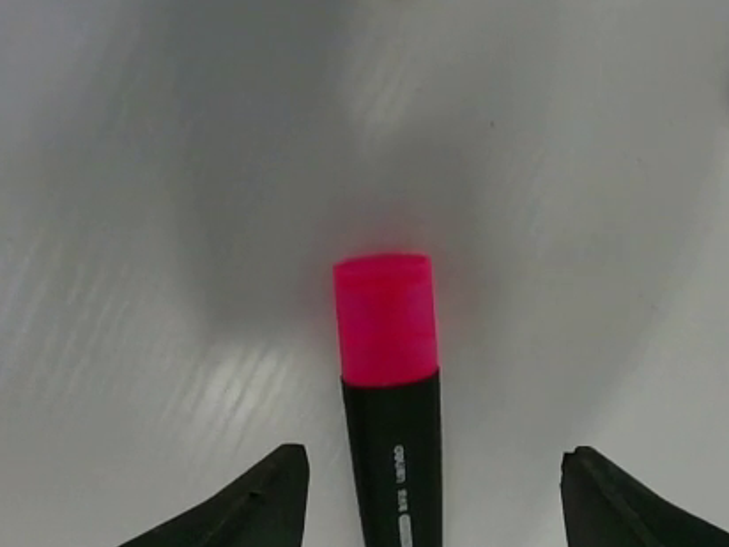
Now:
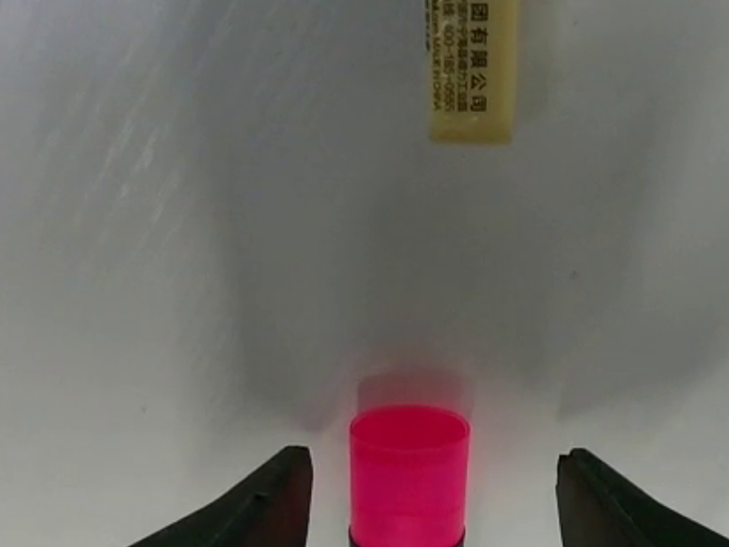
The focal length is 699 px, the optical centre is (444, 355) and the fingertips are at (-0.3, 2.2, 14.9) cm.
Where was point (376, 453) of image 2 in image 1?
[356, 279]
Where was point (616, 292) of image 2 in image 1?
[528, 138]
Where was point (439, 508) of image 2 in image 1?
[416, 333]
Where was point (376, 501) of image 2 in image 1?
[360, 333]
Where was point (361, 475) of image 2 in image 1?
[346, 307]
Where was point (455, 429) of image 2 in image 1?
[418, 260]
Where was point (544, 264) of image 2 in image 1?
[468, 115]
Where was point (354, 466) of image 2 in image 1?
[339, 299]
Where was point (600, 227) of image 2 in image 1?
[507, 80]
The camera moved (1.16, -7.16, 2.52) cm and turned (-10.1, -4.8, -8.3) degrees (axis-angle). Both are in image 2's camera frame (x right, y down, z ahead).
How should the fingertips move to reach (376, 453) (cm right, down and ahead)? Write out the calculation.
Same point in image 1: (356, 279)
Lens distortion: small
Without the rotation = (356, 279) rotated by (10.1, 4.8, 8.3) degrees = (434, 144)
Shift in y = 144 - 453 = -309 px
Pixels from centre = 144 - 355 = -211 px
Depth = (focal length × move down - pixels from centre × move ahead) / shift = (699 × (-7.16) - (-211) × 2.52) / (-309) = (-5004.84 - (-531.72)) / (-309) = -4473.12 / (-309) = 14.5 cm
Right of the camera = (x - centre x) × depth / focal length = (376 - 444) × 14.5 / 699 = -1.4 cm
Down from the camera = (y - centre y) × depth / focal length = (453 - 355) × 14.5 / 699 = 2.0 cm
From the fingertips = (right, down, depth) - fingertips = (-1.4, 2.0, 14.5) - (-0.3, 2.2, 14.9) = (-1.1, -0.2, -0.4) cm
Would the fingertips close on that exact spot? yes
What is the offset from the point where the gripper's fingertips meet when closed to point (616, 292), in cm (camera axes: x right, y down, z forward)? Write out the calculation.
Same point in image 1: (528, 138)
Lens distortion: small
Without the rotation = (528, 138) rotated by (10.1, 4.8, 8.3) degrees = (640, 10)
Shift in y = 10 - 292 = -282 px
Pixels from centre = 10 - 355 = -345 px
Depth = (focal length × move down - pixels from centre × move ahead) / shift = (699 × (-7.16) - (-345) × 2.52) / (-282) = (-5004.84 - (-869.4)) / (-282) = -4135.44 / (-282) = 14.7 cm
Right of the camera = (x - centre x) × depth / focal length = (616 - 444) × 14.7 / 699 = 3.6 cm
Down from the camera = (y - centre y) × depth / focal length = (292 - 355) × 14.7 / 699 = -1.3 cm
From the fingertips = (right, down, depth) - fingertips = (3.6, -1.3, 14.7) - (-0.3, 2.2, 14.9) = (3.9, -3.5, -0.2) cm
Would the fingertips close on that exact spot? no
